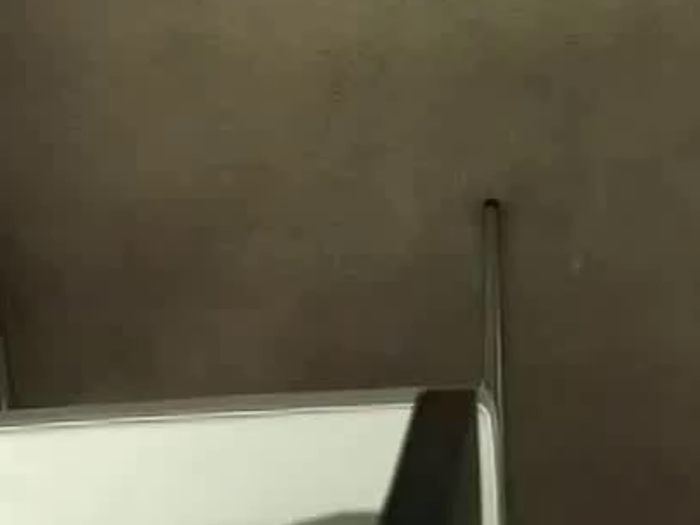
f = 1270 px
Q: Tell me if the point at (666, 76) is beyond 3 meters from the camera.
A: no
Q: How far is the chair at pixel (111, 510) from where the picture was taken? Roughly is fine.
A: 0.9 meters
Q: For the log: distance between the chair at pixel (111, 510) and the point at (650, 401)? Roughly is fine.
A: 0.7 meters
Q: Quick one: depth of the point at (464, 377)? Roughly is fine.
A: 1.5 meters
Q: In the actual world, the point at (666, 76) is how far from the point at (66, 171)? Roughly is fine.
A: 0.7 meters
